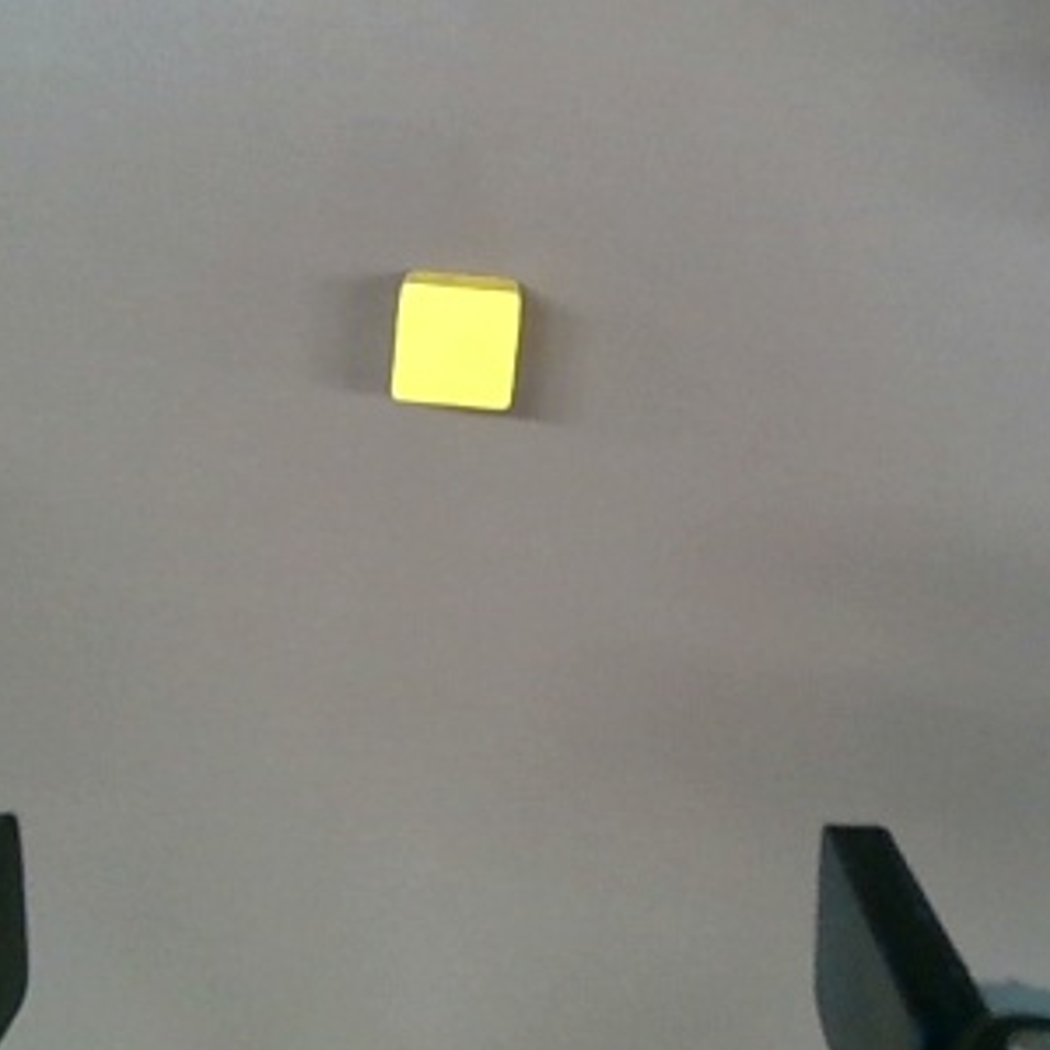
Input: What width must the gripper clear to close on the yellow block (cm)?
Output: approx. 4.9 centimetres
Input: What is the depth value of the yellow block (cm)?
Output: approx. 55.4 centimetres
